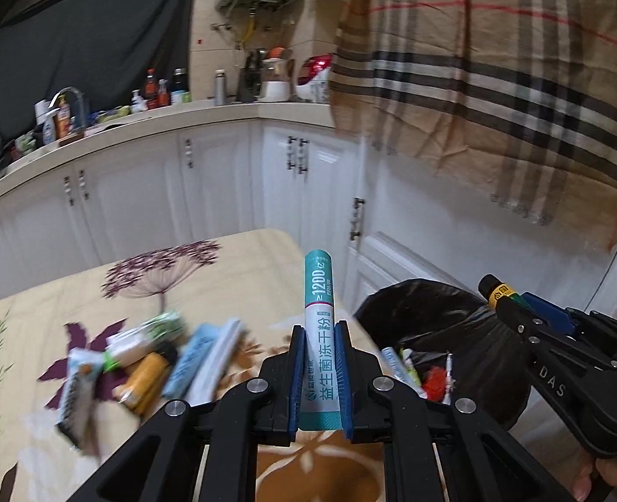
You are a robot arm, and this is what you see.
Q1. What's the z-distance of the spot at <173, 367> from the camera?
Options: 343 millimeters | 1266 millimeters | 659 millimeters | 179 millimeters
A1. 179 millimeters

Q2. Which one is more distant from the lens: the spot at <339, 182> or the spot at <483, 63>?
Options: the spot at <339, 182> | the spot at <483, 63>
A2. the spot at <339, 182>

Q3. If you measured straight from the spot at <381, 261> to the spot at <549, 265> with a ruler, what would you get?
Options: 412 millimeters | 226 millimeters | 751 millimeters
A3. 412 millimeters

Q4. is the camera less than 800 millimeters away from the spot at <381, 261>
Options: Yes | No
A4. Yes

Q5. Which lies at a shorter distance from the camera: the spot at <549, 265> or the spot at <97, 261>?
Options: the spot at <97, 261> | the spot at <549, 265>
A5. the spot at <549, 265>

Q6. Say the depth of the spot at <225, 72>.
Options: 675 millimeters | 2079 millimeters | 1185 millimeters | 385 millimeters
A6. 1185 millimeters

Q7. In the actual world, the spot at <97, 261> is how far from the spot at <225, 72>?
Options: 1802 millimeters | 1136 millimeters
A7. 1136 millimeters

